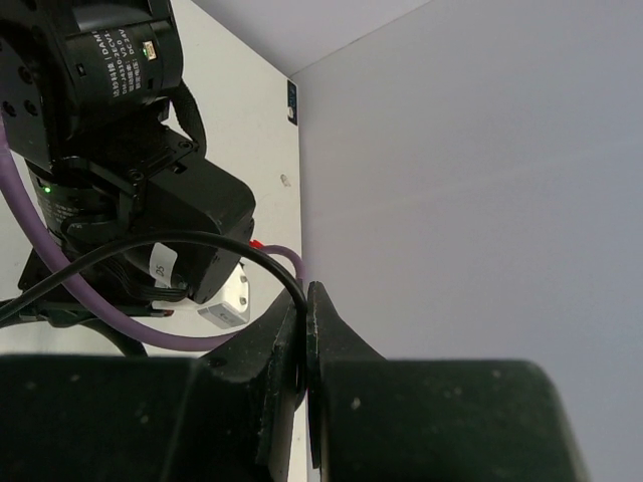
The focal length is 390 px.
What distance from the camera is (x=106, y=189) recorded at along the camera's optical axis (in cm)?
20.1

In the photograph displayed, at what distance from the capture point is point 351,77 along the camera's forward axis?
2.816 feet

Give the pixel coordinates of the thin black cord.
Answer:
(232,246)

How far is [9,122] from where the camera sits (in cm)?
16.9

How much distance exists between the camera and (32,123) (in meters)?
0.164

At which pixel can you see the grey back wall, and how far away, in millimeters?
[481,180], 656 millimeters

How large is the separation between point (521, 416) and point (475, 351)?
2.101ft

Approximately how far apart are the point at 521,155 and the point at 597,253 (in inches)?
7.40

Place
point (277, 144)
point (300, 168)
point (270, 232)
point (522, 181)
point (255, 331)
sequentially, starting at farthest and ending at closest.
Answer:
point (300, 168) > point (277, 144) > point (270, 232) > point (522, 181) > point (255, 331)

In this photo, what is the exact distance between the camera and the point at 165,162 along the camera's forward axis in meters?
0.199

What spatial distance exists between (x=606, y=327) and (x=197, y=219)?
1.853ft

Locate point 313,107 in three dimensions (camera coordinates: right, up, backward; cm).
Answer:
(-1.8, 32.1, -90.8)

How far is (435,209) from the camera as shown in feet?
2.284

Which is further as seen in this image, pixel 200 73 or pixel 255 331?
pixel 200 73

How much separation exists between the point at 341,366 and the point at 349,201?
0.781m

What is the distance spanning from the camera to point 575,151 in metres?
0.581

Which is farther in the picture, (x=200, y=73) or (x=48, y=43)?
(x=200, y=73)

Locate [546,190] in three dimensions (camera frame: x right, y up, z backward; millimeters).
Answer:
(342, 86, -596)

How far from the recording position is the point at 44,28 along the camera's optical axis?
0.470 feet
